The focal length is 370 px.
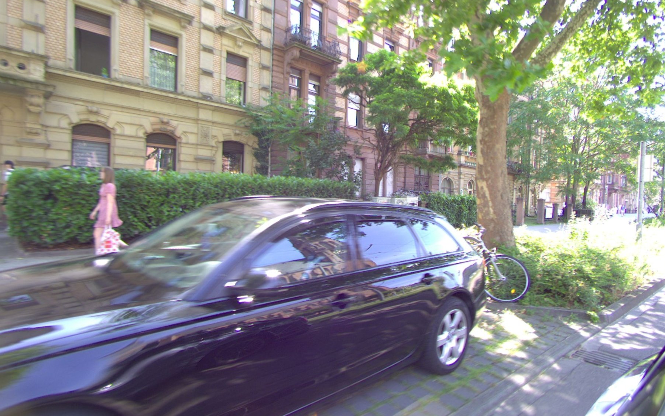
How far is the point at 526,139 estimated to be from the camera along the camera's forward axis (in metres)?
34.2

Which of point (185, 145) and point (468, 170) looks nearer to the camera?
point (185, 145)

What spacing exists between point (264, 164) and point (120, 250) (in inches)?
574

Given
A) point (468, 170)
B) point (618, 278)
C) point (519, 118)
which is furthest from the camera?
point (519, 118)

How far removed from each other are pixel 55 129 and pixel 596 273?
48.8 ft

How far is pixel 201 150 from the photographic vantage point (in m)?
15.1

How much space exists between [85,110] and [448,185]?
24970 millimetres

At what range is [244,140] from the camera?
1652 cm

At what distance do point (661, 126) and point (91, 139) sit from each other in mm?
35259

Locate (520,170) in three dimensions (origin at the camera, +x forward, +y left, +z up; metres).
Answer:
(37.08, -18.79, 3.67)

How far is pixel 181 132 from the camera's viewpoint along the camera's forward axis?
48.0 feet

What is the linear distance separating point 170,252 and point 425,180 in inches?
983

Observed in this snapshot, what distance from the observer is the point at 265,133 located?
56.3 ft

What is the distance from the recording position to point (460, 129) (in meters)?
14.5

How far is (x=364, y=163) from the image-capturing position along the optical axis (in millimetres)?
22156

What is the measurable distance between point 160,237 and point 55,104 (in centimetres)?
1222

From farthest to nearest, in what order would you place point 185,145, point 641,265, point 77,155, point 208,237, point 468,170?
point 468,170 → point 185,145 → point 77,155 → point 641,265 → point 208,237

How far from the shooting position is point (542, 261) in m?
6.13

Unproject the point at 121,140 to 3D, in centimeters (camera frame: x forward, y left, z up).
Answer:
(1320, 768, 234)

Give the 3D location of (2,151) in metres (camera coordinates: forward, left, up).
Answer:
(10.99, 10.06, 1.66)

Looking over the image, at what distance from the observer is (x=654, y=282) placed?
686 cm

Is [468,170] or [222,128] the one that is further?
[468,170]

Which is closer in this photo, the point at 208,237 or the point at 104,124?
the point at 208,237
